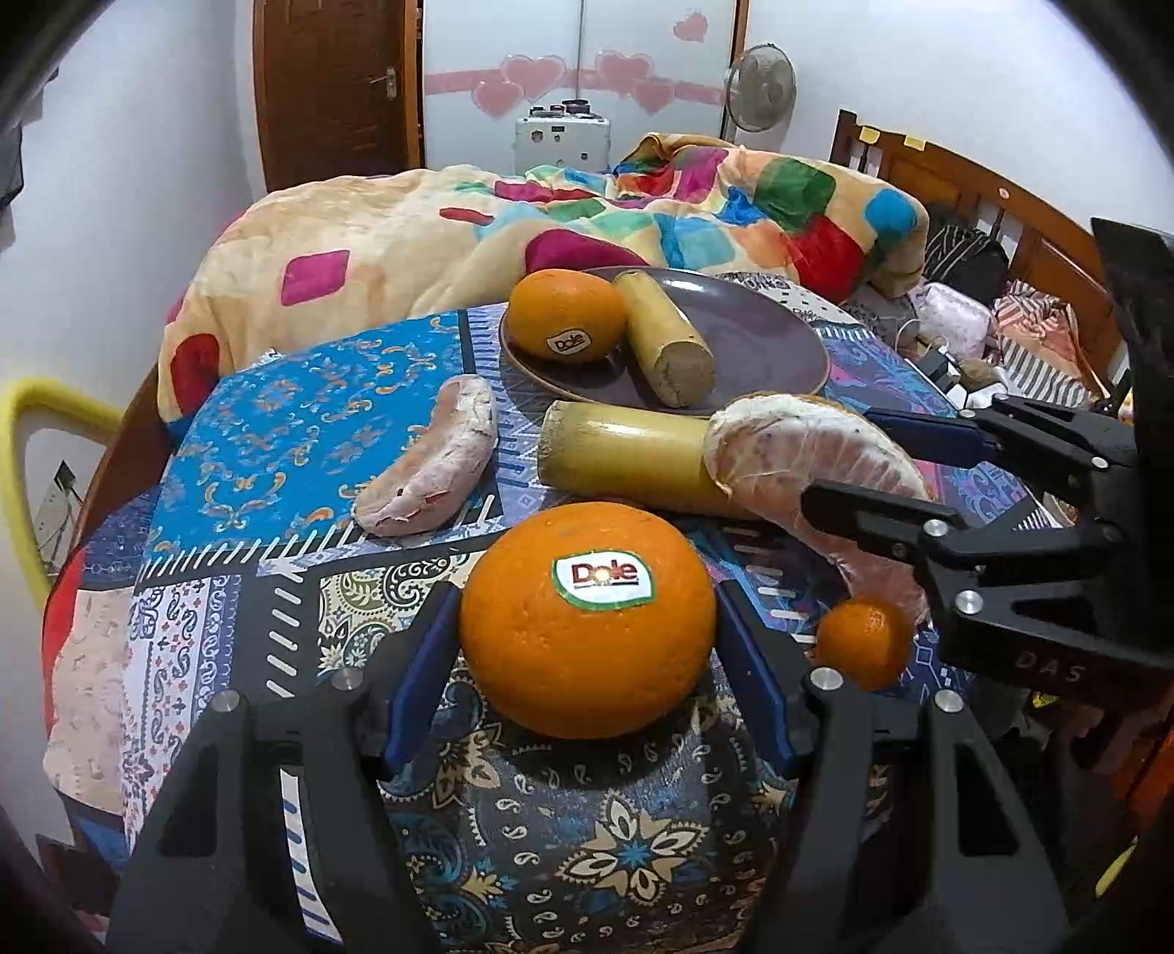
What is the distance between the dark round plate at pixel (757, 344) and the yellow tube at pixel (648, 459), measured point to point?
Around 15.6 cm
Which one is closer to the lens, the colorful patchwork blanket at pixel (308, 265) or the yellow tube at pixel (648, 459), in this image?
The yellow tube
